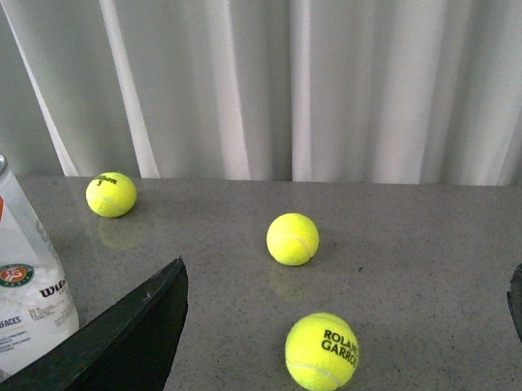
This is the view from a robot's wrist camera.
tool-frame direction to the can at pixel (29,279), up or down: Down.
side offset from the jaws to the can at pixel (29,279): Left 250 mm.
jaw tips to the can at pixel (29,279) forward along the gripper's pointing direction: 168 mm.
